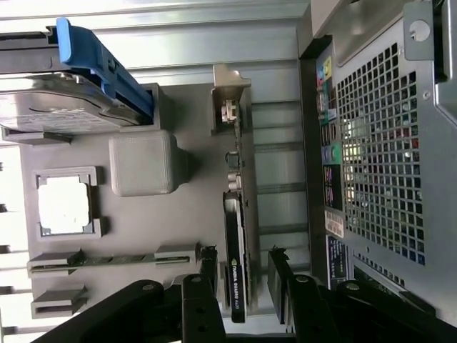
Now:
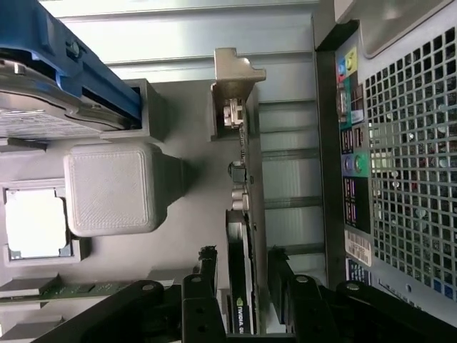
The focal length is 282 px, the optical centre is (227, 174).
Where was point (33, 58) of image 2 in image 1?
[91, 72]
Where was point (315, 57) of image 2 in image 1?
[299, 64]
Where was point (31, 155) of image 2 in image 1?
[58, 147]
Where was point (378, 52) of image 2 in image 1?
[345, 61]
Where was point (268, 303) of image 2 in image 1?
[260, 275]
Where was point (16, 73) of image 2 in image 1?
[77, 83]
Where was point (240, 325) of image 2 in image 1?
[235, 281]
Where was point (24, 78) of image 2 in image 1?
[80, 86]
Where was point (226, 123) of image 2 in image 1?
[223, 120]
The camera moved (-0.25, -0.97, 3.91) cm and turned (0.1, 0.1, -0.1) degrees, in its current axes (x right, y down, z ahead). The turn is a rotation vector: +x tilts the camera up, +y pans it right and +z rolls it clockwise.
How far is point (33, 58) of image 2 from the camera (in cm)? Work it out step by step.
In image 1: (91, 72)
Lens distortion: small
Corrected for the turn = (91, 72) rotated by (-0.1, -0.1, 0.1) degrees = (91, 72)
Shift in x = 91 - 33 = 58 px
Pixels from centre = 91 - 227 = -136 px
Depth = (focal length · move right - pixels from centre · move ahead) / shift = (282 · (-0.25) - (-136) · 3.91) / 58 = (-70.5 - (-531.76)) / 58 = 461.26 / 58 = 8.0 cm
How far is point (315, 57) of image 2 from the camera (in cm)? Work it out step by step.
In image 1: (299, 64)
Lens distortion: small
Corrected for the turn = (299, 64) rotated by (-0.1, -0.1, 0.1) degrees = (299, 65)
Shift in x = 299 - 315 = -16 px
Pixels from centre = 299 - 227 = 72 px
Depth = (focal length · move right - pixels from centre · move ahead) / shift = (282 · (-0.25) - 72 · 3.91) / (-16) = (-70.5 - 281.52) / (-16) = -352.02 / (-16) = 22.0 cm
